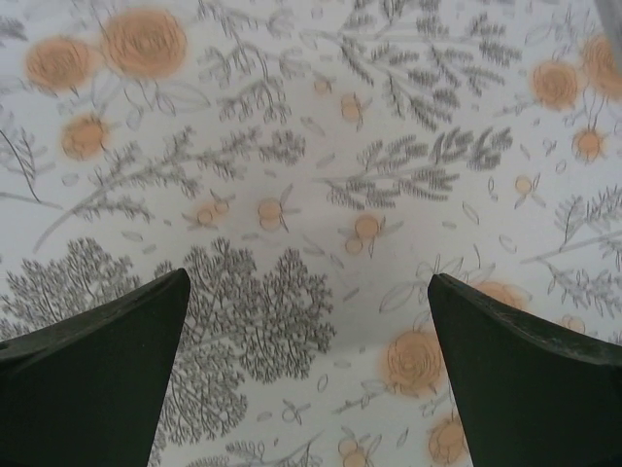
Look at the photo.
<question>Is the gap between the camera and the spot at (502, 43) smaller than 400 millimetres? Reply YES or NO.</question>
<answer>YES</answer>
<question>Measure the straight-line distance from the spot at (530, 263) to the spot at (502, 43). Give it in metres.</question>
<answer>0.124 metres</answer>
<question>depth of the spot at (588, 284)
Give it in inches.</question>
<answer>Estimated at 7.8 inches.</answer>
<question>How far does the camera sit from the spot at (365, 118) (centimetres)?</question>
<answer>The camera is 19.6 centimetres from the spot at (365, 118).</answer>
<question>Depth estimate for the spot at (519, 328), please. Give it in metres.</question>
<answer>About 0.090 metres.</answer>
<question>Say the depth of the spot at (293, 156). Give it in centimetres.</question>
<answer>Its depth is about 18.8 centimetres.</answer>
